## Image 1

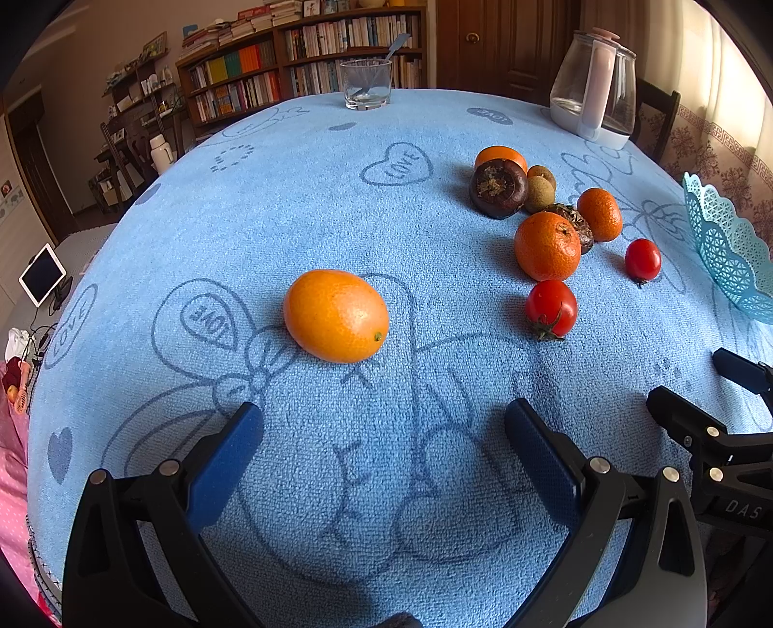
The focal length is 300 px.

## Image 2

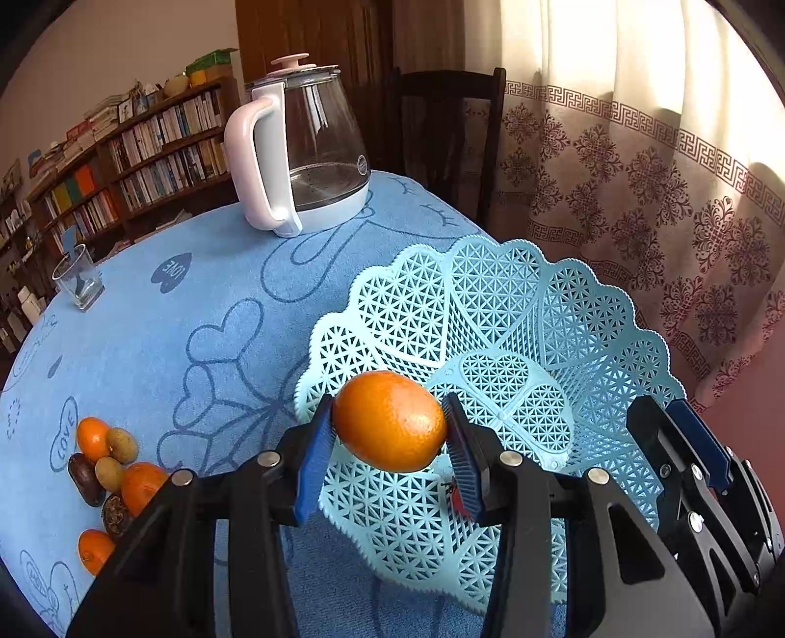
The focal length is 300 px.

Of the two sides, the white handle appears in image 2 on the left.
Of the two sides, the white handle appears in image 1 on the right.
